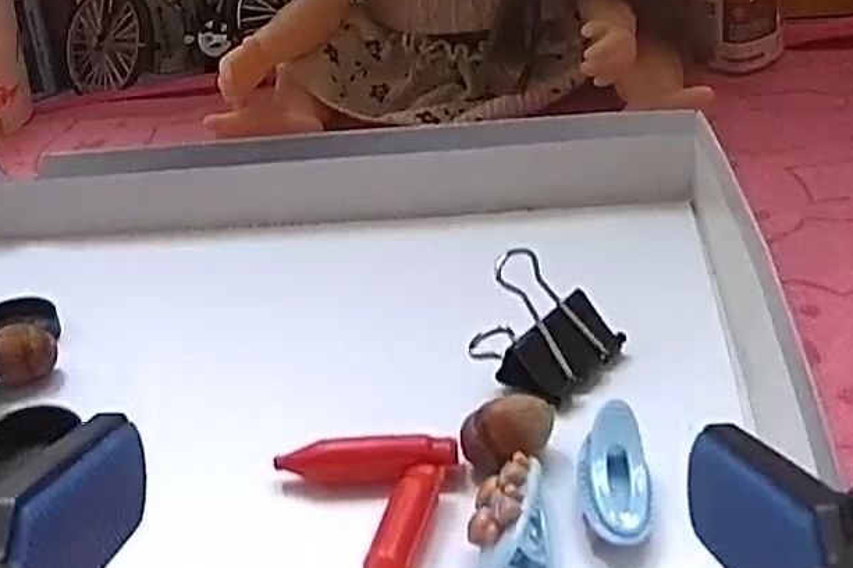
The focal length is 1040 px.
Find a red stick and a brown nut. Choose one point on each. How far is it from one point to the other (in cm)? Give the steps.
Red stick: at (395, 547), depth: about 22.3 cm
Brown nut: at (504, 428), depth: about 24.7 cm
Offset across the image: about 3.4 cm
Depth offset = 24.7 - 22.3 = 2.4 cm
Total distance = sqrt(offset across the image^2 + depth offset^2) = sqrt(3.4^2 + 2.4^2) = 4.2 cm
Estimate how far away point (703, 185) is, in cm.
34.7
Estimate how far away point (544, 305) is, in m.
0.321
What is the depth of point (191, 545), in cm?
24.2
